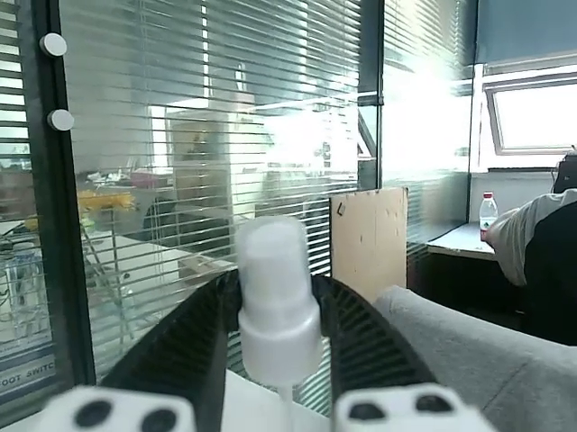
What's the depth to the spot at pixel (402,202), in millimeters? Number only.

1389

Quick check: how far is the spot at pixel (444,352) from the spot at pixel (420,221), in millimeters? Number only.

1213

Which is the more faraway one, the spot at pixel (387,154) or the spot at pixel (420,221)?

spot at pixel (420,221)

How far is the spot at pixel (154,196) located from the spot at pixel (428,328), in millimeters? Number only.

500

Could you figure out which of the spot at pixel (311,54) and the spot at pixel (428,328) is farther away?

spot at pixel (311,54)

